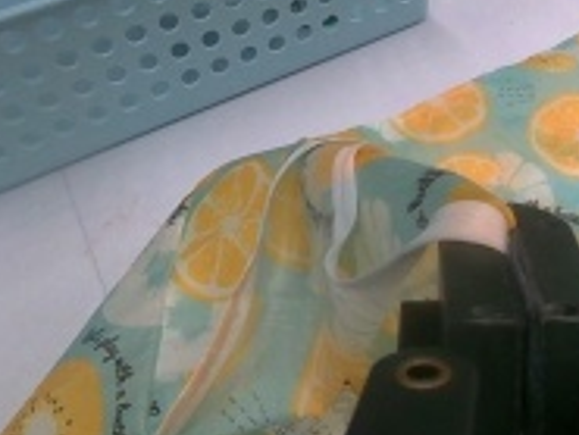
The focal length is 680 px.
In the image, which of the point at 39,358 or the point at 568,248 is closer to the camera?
the point at 568,248

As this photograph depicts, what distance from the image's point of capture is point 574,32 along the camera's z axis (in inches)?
13.54

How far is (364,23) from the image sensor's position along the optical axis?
0.353 metres

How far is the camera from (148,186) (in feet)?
1.078

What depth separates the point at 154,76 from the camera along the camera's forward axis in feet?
1.079

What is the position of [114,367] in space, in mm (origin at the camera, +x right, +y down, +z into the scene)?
(-53, 47, 229)

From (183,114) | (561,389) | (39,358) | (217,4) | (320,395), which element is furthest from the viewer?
(183,114)

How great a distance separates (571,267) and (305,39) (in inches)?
11.08

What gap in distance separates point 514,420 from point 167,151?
283 mm

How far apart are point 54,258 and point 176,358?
111 millimetres

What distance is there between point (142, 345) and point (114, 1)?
146 millimetres

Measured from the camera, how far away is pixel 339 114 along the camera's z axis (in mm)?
336

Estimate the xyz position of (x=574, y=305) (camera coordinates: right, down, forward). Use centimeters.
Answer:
(3.3, 1.0, 7.4)

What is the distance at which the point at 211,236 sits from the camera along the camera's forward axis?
23.6cm

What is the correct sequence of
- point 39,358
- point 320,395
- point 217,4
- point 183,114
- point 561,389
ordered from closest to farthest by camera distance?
point 561,389, point 320,395, point 39,358, point 217,4, point 183,114

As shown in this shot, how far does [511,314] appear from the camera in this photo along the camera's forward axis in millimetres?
78

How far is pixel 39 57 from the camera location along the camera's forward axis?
30.2 cm

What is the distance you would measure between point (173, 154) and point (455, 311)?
273 mm

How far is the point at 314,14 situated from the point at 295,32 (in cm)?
1.3

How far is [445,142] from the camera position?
0.982ft

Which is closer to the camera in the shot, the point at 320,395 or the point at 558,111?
the point at 320,395

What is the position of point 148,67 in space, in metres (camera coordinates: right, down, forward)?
(-0.060, -0.067, 0.325)

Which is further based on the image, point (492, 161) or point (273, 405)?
point (492, 161)
